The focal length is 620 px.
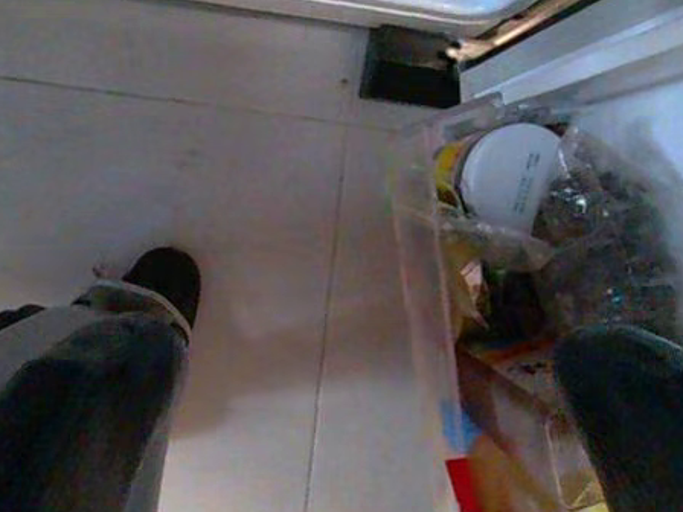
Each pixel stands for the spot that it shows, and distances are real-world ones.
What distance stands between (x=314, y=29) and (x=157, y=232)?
24.4 centimetres

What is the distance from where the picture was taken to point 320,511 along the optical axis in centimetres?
67.9

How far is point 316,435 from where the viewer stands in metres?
0.66

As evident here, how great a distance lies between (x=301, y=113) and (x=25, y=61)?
25.2cm

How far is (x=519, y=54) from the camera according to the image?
1.592ft

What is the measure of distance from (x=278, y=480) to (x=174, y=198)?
321 millimetres

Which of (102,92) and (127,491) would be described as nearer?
(127,491)

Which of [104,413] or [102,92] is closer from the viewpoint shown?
[104,413]

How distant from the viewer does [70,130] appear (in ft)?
1.84

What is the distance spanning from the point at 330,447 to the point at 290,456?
44 millimetres

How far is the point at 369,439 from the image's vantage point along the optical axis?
67.7 cm

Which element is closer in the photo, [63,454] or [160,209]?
[63,454]

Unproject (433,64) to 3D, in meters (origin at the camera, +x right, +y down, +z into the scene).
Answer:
(0.088, -0.184, 0.606)

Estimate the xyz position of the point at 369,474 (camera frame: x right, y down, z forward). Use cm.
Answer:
(3.1, 24.5, 68.4)

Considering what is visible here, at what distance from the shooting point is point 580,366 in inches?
3.84

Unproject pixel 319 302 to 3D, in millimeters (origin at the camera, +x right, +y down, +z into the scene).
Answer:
(-24, 49, 646)

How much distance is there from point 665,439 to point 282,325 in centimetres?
57.5

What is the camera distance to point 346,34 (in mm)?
592

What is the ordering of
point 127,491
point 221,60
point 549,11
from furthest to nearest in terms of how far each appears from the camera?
1. point 221,60
2. point 549,11
3. point 127,491

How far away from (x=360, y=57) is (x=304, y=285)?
0.762ft

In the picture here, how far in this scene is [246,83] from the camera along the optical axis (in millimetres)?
585

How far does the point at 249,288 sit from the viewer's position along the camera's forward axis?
0.63 m

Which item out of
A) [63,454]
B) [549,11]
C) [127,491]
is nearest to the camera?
[63,454]
